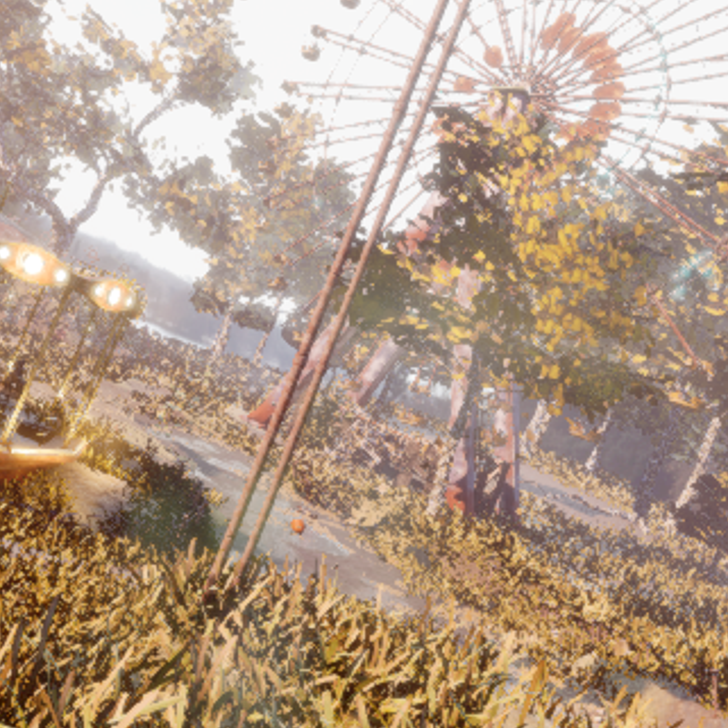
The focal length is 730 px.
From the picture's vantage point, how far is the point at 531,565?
30.6m

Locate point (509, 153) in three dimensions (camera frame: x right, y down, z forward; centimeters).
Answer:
(599, -908, 3108)

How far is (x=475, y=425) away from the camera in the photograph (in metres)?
43.5

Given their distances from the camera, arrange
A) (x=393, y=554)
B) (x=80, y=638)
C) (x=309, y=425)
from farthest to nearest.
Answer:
(x=309, y=425) > (x=393, y=554) > (x=80, y=638)

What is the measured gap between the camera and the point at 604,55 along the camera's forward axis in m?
47.5

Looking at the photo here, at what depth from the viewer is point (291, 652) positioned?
9491 mm

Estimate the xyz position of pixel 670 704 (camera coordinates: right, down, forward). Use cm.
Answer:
(716, 802, 1961)

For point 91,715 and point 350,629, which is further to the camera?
point 350,629

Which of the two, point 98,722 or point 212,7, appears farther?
point 212,7

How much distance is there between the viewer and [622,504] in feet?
276

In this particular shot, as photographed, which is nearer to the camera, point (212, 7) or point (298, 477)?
point (298, 477)

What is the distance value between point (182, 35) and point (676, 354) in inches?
2149

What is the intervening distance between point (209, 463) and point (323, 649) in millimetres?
22644

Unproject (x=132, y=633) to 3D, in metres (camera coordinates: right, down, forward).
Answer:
(-2.55, 2.90, 7.96)

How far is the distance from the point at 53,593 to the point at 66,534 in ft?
16.2

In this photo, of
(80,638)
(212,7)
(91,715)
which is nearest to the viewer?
(91,715)

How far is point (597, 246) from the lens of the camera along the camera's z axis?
96.0 feet

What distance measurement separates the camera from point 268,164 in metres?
59.7

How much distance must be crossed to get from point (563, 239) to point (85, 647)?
25819 millimetres

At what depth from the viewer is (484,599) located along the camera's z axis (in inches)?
1028

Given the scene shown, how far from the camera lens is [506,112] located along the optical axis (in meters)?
48.4

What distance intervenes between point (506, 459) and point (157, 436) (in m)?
25.2

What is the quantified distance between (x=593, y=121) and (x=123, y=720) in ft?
165
